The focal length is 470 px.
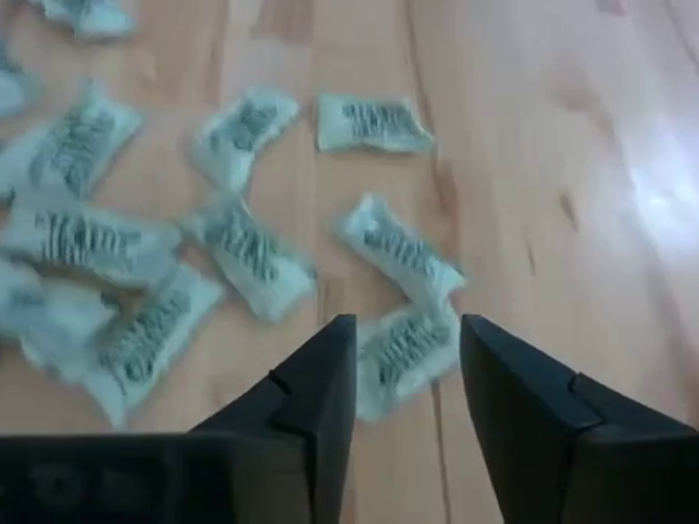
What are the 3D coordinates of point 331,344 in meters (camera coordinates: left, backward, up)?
(0.003, -0.088, -0.015)

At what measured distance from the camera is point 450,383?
0.182 meters

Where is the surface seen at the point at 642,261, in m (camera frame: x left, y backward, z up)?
(-0.147, -0.229, 0.000)

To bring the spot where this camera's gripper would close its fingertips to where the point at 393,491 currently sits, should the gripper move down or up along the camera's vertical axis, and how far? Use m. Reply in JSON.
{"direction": "down", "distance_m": 0.061}

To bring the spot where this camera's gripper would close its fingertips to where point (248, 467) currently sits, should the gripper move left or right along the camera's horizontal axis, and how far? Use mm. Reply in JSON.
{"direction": "left", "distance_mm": 25}

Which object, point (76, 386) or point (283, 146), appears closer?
point (76, 386)

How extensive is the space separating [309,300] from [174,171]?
7.7 centimetres

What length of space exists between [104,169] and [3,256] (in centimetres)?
4.7

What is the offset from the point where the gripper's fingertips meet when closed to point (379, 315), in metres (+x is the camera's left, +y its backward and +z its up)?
(0.004, -0.080, -0.003)

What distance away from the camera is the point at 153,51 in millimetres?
220

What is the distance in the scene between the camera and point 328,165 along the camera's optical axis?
0.213 m

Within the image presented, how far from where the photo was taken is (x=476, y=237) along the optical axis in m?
0.214

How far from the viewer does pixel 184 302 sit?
167mm

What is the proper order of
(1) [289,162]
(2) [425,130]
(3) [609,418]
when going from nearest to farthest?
(3) [609,418], (1) [289,162], (2) [425,130]

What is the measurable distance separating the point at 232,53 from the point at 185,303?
131 mm

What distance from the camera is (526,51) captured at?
0.279 meters

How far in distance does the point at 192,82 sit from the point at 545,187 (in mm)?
177

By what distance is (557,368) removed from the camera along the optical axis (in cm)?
7.6

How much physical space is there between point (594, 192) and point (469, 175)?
72mm

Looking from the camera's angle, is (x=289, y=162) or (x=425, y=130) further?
(x=425, y=130)

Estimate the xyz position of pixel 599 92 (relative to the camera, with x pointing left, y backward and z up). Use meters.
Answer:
(-0.152, -0.278, 0.103)

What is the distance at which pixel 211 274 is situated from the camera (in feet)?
0.590

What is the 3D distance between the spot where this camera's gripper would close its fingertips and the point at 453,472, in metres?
0.085

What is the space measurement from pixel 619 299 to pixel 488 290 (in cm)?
6.8

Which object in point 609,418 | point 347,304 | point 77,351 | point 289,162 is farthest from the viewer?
point 289,162

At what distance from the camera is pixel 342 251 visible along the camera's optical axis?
0.646 feet
